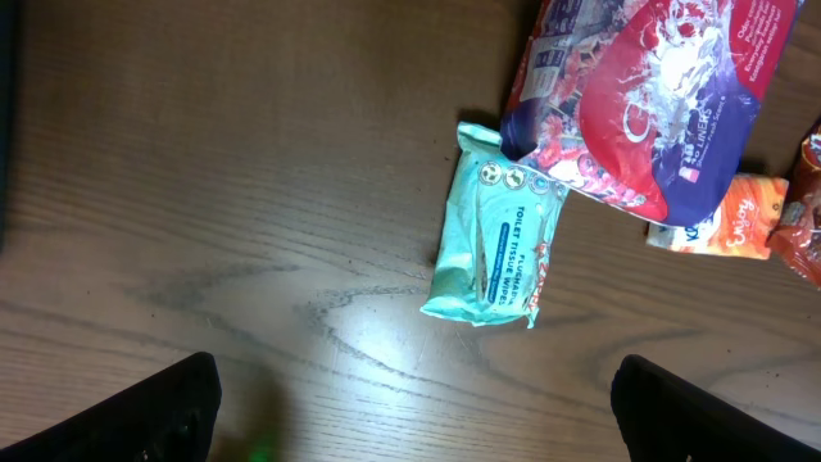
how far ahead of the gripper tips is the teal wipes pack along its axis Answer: approximately 159 millimeters
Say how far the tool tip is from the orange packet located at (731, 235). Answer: approximately 266 millimeters
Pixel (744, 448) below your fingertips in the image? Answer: yes
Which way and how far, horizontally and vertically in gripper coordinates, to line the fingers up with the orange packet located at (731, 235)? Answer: 203 millimeters right, 46 millimeters down
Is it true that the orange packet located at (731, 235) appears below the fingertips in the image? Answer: no
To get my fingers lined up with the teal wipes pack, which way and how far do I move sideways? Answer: 55 millimeters right
